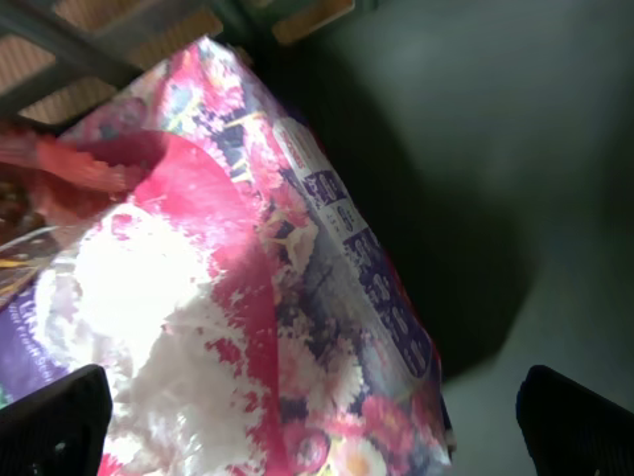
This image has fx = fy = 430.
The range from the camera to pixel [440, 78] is 146 millimetres.
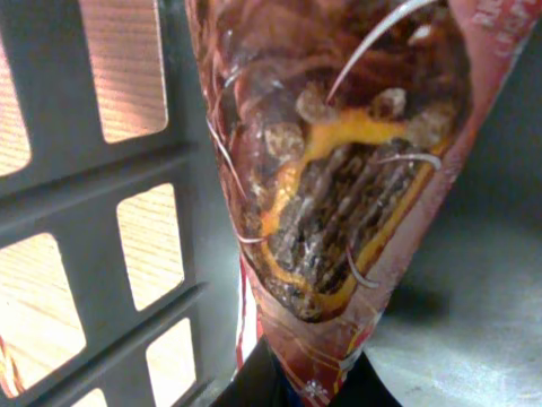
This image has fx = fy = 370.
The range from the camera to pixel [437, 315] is 112 millimetres.
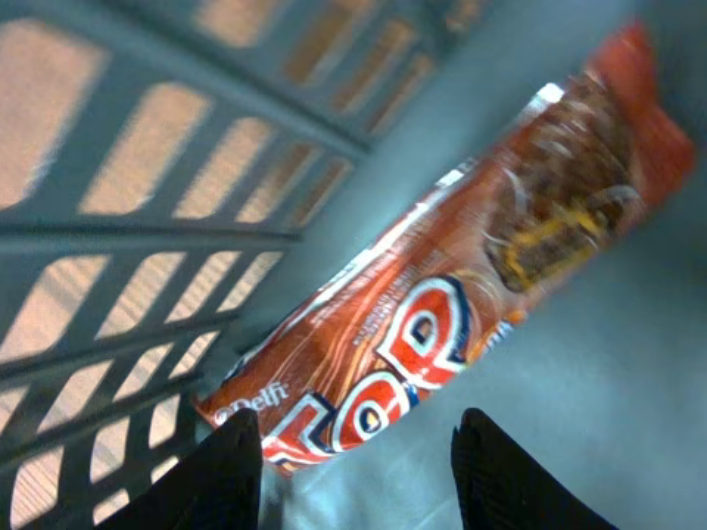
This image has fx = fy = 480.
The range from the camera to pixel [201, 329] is 155 millimetres.
